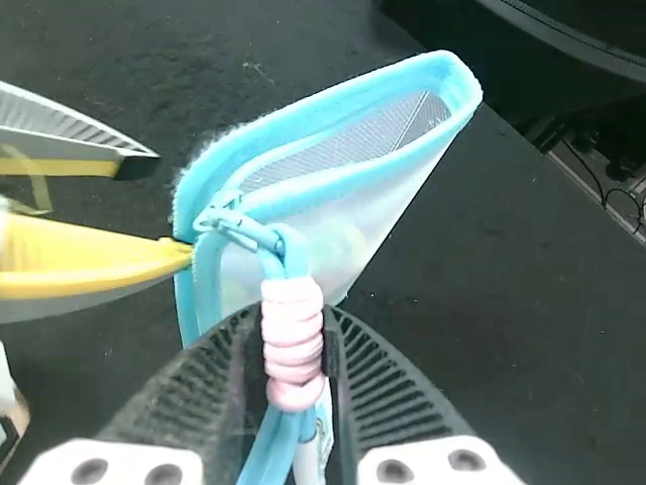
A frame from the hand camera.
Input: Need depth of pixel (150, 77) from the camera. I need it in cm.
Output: Approximately 40.6 cm.
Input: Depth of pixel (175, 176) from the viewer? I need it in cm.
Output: About 36.5 cm from the camera.
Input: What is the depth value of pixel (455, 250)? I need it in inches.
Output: Looks like 15.3 in.
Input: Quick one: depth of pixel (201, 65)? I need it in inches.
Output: Approximately 16.7 in.
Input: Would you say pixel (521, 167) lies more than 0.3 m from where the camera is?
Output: Yes.
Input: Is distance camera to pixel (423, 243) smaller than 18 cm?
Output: No.
